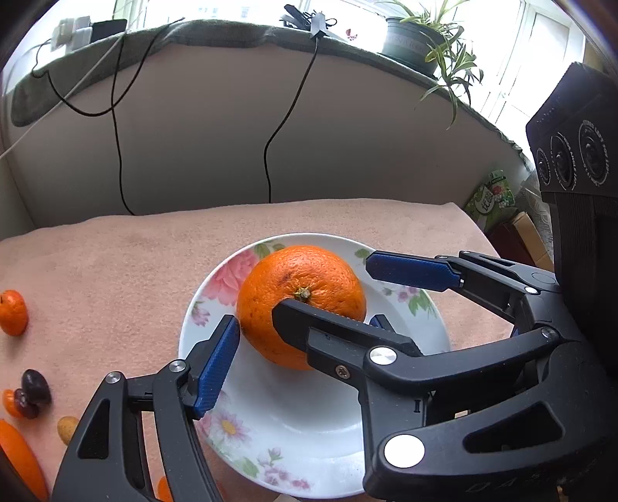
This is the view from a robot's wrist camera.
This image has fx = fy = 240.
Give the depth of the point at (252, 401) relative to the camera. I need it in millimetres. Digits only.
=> 115
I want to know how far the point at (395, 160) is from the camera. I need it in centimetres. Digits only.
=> 42.9
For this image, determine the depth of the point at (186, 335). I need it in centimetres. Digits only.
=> 11.2
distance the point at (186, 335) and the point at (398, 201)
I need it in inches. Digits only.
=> 12.1
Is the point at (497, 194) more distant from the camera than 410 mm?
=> yes
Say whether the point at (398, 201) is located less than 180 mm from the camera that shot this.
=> no
